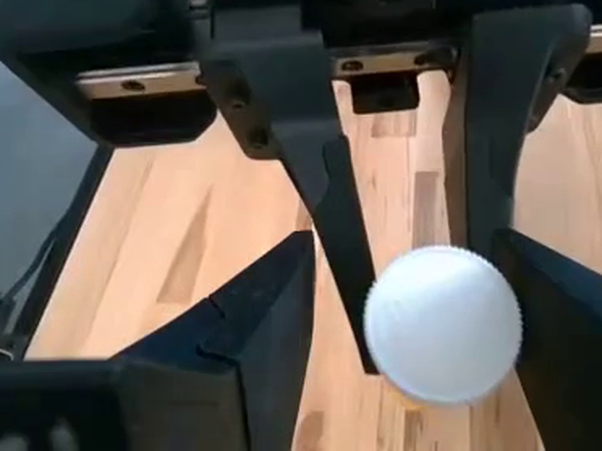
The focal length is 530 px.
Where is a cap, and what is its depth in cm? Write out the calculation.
Position in the image: (444, 325)
Opposite edges: (443, 246), (443, 404)
Size in pixels = 404 - 246 = 158 px
Real size ≈ 2.6 cm
Depth = focal length * real size / size in pixels = 530 * 2.6 / 158 = 8.7 cm
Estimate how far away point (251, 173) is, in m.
0.501
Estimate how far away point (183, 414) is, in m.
0.046
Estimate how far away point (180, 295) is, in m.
0.438
